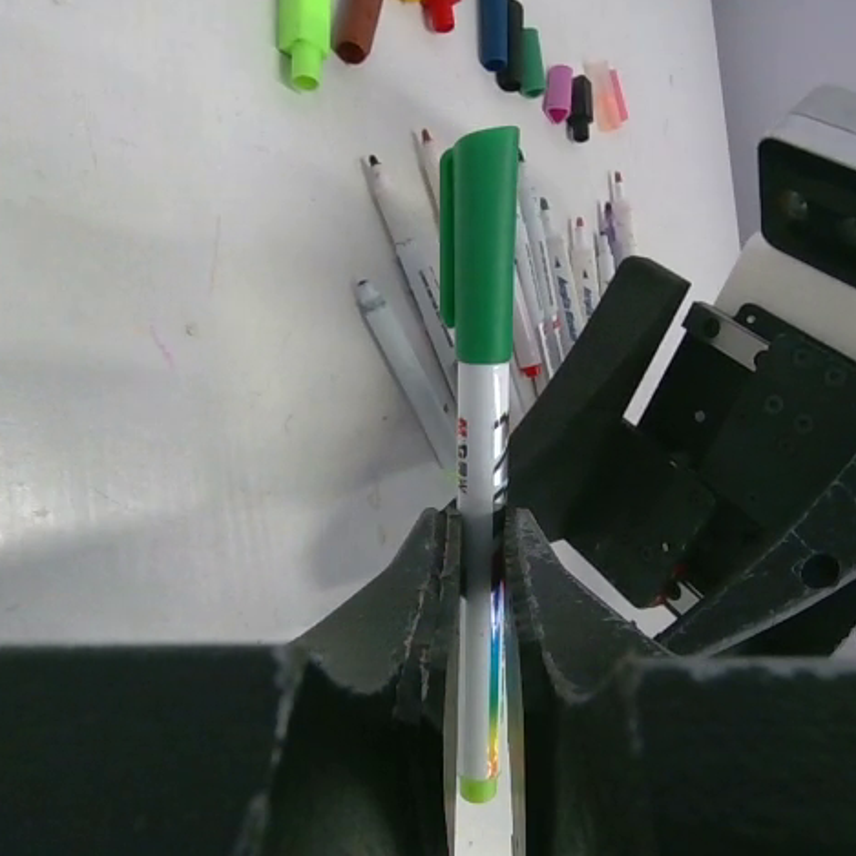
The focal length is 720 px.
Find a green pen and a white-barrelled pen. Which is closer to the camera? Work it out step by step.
Green pen: pixel (294, 20), depth ≈ 22.0 cm
White-barrelled pen: pixel (429, 396), depth ≈ 26.7 cm
Depths: 22.0 < 26.7
Answer: green pen
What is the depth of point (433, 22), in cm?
29.0
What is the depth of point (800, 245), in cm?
19.6
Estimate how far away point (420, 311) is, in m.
0.268
